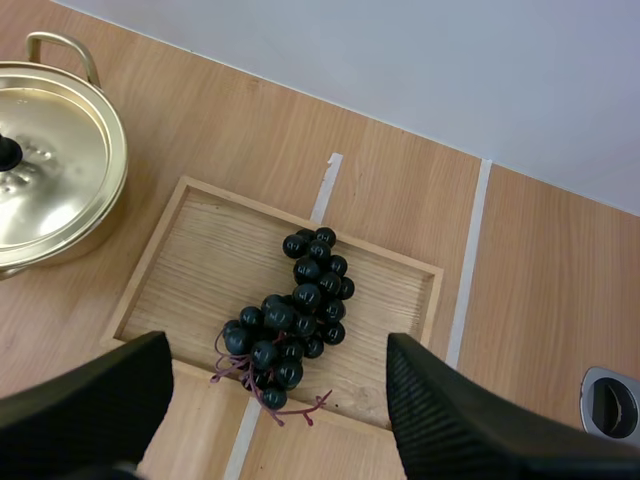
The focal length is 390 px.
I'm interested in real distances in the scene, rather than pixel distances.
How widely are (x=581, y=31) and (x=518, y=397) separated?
1.034 feet

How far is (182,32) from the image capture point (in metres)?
0.40

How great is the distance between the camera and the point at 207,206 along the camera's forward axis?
1.204 feet

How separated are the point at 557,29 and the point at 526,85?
5.6 centimetres

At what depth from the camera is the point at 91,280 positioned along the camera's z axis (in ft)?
1.12

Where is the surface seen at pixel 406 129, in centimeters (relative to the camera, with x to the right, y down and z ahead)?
(9.5, -13.0, 43.7)

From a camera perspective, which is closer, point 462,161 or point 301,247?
point 301,247

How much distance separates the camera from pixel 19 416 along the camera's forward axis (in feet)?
0.21

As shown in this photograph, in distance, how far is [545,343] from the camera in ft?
1.27

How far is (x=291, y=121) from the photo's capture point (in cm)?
41.8

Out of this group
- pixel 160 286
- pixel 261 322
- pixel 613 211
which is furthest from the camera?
pixel 613 211

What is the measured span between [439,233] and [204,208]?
0.782 ft

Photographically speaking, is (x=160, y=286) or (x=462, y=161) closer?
(x=160, y=286)

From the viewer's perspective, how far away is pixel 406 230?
1.316 feet

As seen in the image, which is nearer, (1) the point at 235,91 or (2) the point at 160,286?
(2) the point at 160,286

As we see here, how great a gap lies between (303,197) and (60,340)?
0.25 m

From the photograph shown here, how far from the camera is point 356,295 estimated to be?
14.35 inches

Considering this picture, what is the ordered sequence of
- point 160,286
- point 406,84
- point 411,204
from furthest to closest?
point 411,204 → point 406,84 → point 160,286

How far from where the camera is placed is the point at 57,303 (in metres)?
0.33

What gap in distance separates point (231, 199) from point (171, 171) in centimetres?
7.6

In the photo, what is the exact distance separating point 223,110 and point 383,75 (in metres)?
0.17

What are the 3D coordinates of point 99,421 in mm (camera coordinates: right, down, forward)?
(-47, 37, 81)

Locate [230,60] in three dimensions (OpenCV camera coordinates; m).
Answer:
(-0.100, -0.200, 0.419)
